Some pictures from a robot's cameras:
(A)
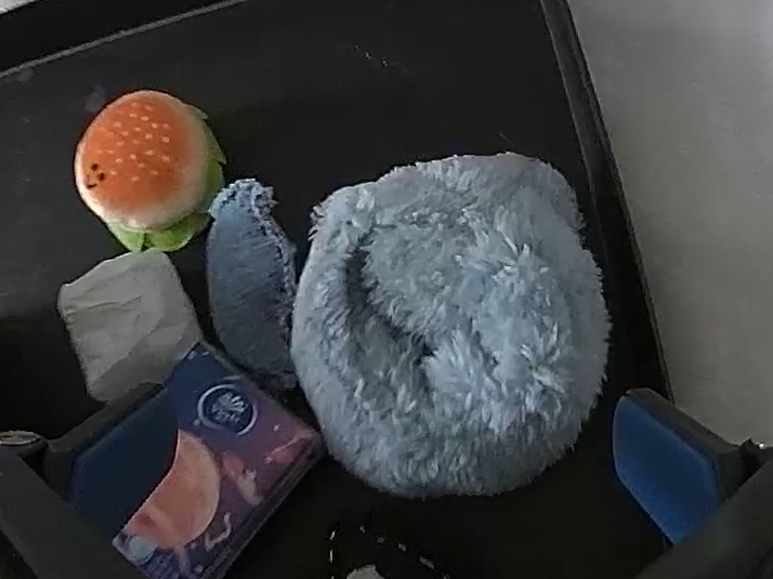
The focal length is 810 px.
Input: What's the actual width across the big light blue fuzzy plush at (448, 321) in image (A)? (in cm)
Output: 7.7cm
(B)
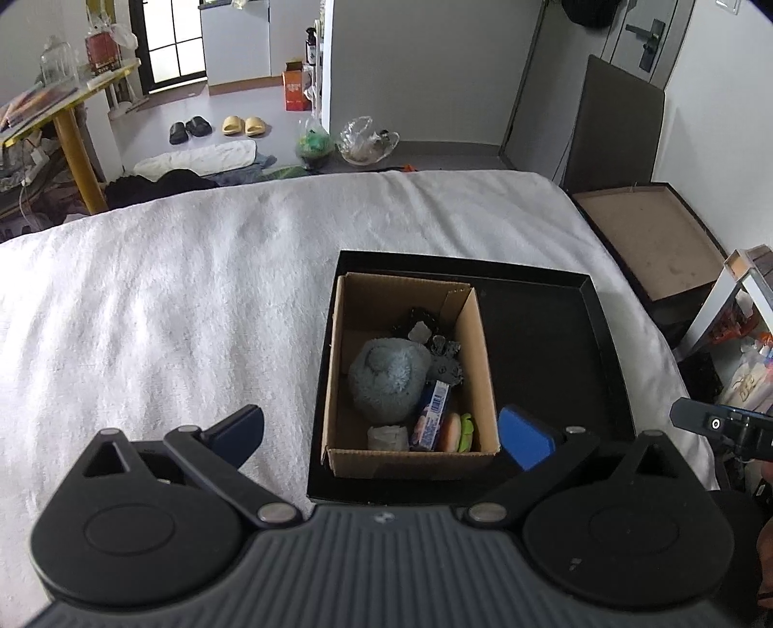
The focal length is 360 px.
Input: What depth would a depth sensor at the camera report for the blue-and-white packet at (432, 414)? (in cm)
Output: 33.4cm
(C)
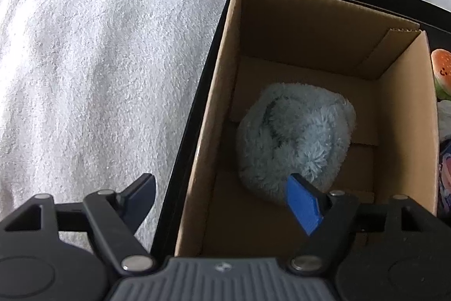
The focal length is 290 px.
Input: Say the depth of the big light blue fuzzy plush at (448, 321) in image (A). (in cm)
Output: 18.7cm
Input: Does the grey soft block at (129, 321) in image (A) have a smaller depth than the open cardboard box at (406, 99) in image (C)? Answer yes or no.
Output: no
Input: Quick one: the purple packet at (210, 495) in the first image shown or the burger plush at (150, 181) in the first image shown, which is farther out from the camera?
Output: the burger plush
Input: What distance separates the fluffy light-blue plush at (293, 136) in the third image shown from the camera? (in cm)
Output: 17.5cm
